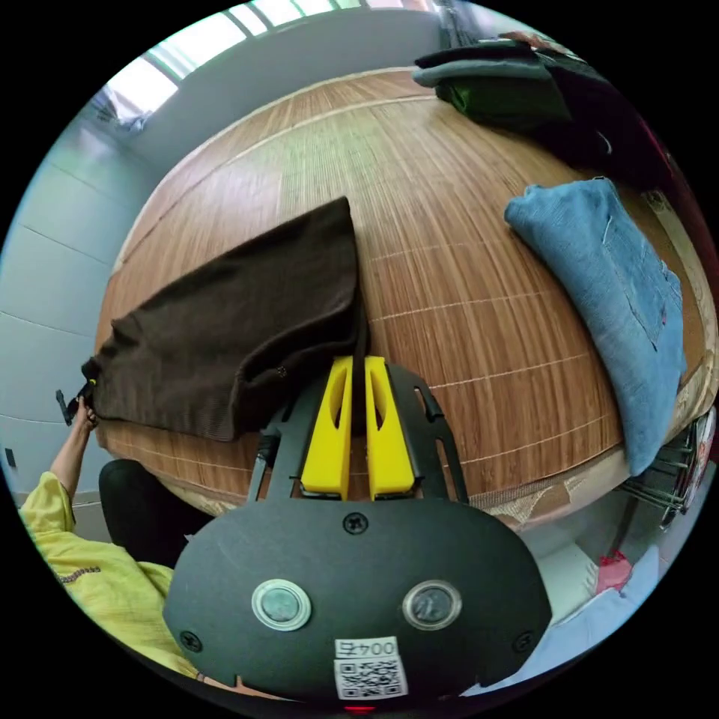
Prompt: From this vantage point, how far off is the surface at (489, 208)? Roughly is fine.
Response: 18 cm.

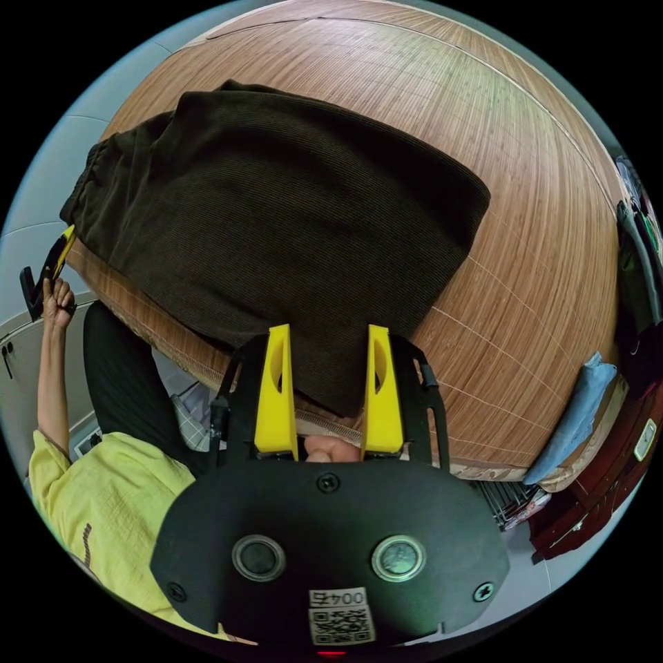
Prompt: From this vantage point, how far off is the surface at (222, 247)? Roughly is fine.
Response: 19 cm.

